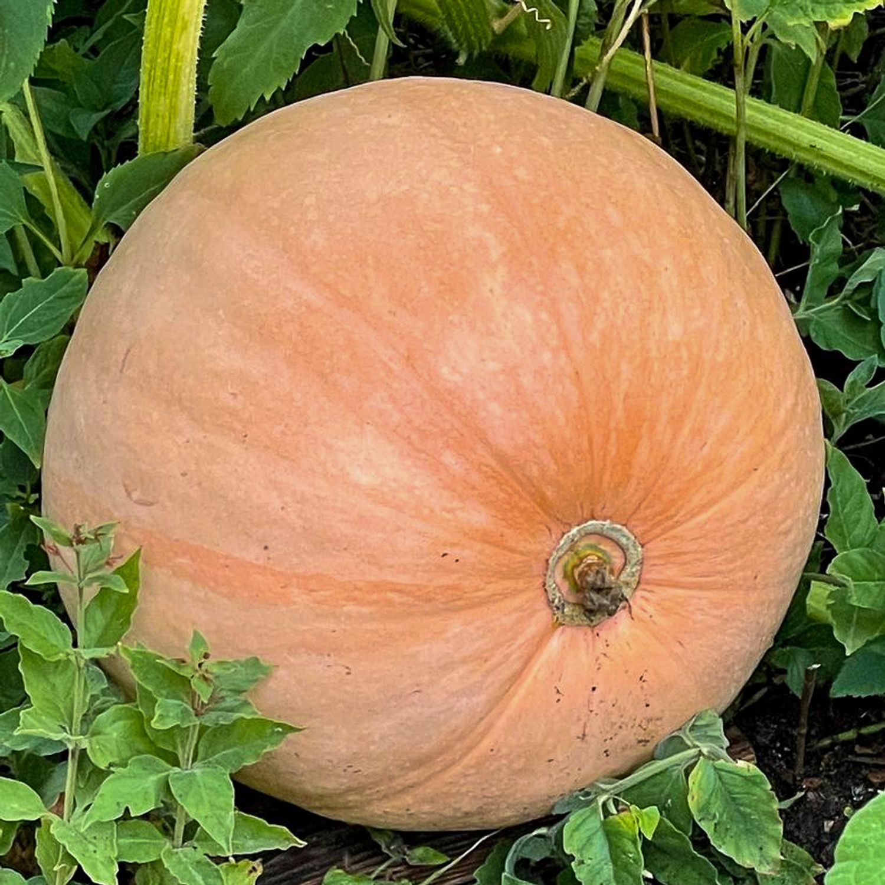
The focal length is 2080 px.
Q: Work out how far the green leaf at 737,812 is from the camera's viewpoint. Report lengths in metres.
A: Approx. 1.032m.
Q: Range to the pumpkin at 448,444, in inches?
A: Approx. 39.3in.
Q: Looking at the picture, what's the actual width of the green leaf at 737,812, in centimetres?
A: Approx. 3.9cm.
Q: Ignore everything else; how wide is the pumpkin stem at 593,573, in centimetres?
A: Approx. 4.4cm.
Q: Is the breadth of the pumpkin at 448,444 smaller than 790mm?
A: Yes.
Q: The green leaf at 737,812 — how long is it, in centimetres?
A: Approx. 6.7cm.
